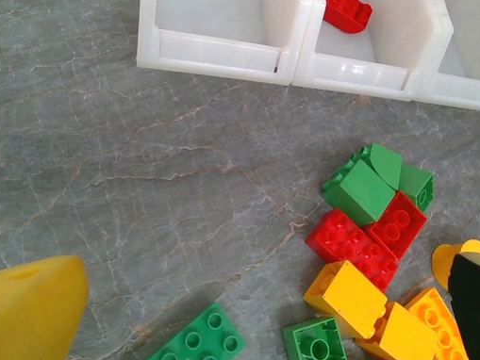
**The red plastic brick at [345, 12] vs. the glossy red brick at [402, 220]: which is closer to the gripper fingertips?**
the glossy red brick

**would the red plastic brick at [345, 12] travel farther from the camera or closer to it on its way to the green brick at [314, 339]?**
closer

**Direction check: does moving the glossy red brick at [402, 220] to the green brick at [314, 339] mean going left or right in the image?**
left

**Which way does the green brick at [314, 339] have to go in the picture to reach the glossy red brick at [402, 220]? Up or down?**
up

